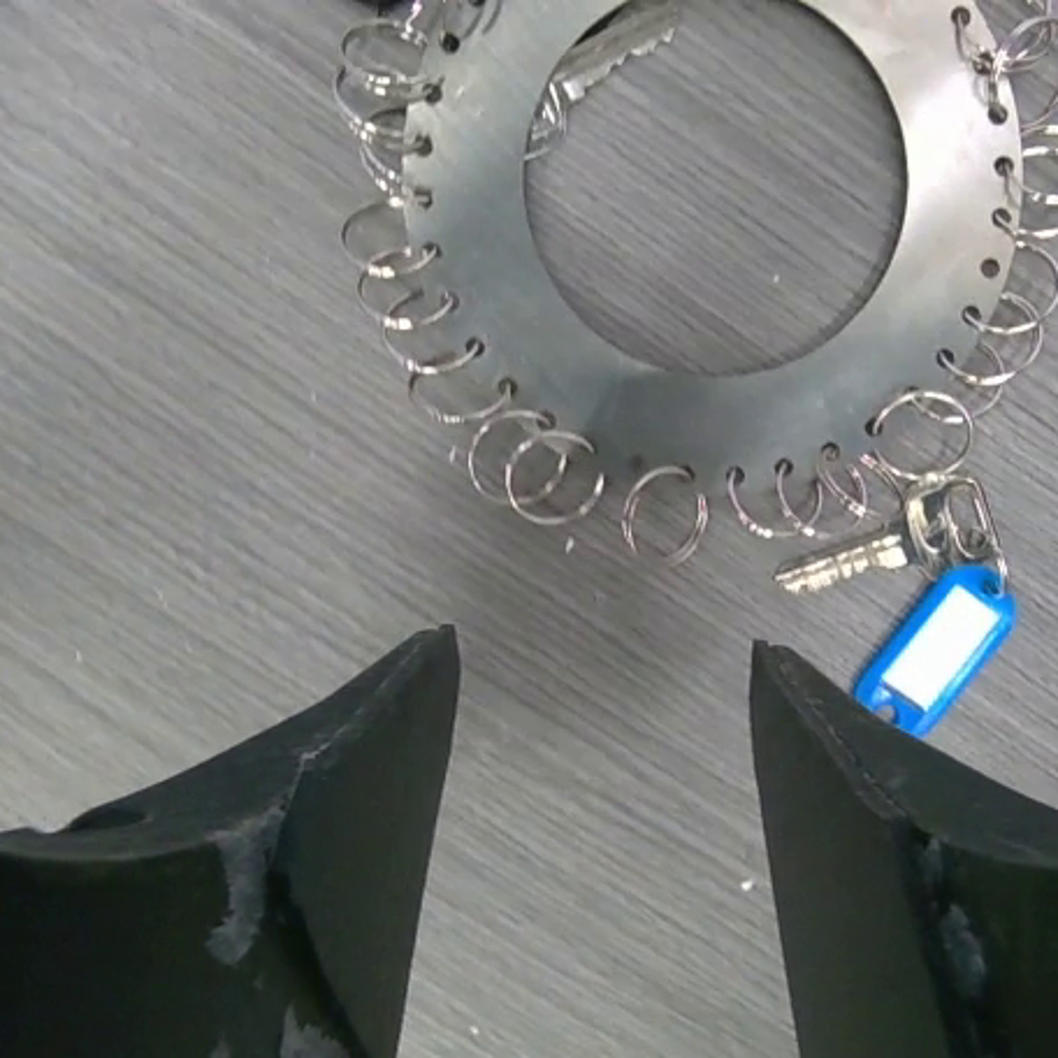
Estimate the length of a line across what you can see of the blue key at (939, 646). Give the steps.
True size ≈ 2.1 cm
Opposite edges: (907, 620), (976, 676)
Apparent size = √((976 - 907)² + (676 - 620)²) = 89 px
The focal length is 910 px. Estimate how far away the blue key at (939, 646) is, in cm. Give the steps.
Distance from the camera = focal length · true size / apparent size = 910 · 2.1 / 89 = 21.5 cm
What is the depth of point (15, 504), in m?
0.212
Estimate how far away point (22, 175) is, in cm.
20.5
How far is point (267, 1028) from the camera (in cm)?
7.3
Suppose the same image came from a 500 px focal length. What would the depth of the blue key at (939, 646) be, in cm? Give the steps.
Distance from the camera = focal length · true size / apparent size = 500 · 2.1 / 89 = 11.8 cm
